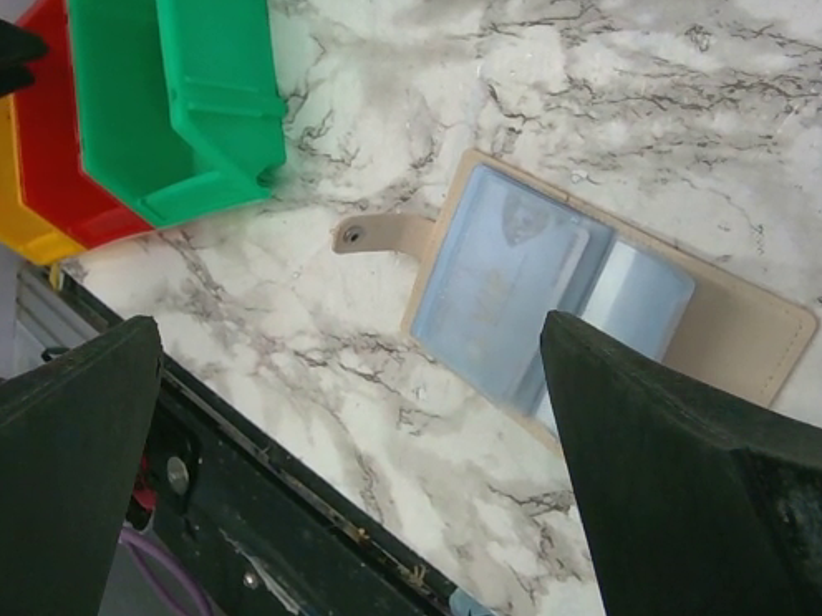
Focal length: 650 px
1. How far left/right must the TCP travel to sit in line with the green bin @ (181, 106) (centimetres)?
9.5 centimetres to the left.
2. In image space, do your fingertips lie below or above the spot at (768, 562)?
Above.
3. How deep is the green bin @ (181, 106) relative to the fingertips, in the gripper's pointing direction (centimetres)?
19.7 centimetres.
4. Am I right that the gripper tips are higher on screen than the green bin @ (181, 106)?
No.
